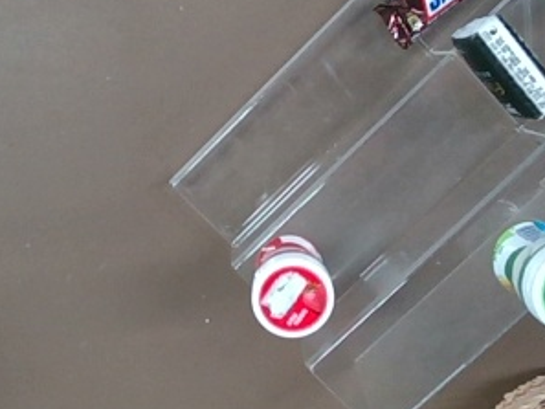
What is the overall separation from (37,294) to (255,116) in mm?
248

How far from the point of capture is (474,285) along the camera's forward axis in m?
0.597

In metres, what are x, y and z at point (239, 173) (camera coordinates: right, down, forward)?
(-0.028, -0.027, 0.621)

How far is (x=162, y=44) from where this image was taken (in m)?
0.603

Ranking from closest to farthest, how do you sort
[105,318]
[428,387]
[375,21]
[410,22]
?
[410,22] → [428,387] → [375,21] → [105,318]

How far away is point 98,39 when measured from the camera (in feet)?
1.976

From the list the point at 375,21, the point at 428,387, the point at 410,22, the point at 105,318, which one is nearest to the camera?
the point at 410,22

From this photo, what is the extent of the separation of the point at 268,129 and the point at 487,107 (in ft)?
0.601

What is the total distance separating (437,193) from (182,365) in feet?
0.886

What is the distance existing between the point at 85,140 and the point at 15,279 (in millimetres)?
140

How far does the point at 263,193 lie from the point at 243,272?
69 millimetres

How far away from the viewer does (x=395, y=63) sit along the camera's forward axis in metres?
0.604

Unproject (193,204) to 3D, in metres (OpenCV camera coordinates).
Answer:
(-0.068, 0.000, 0.627)

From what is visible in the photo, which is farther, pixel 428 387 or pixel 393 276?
pixel 393 276

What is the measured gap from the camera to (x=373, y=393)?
1.983 feet

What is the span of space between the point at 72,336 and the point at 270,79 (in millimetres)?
286

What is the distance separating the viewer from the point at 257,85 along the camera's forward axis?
609mm

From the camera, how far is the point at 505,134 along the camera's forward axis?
61.3cm

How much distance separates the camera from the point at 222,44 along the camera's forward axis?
60.3 cm

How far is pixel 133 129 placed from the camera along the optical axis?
616mm

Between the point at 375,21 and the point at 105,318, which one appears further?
the point at 105,318

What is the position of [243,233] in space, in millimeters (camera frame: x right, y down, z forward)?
(-25, 25, 622)
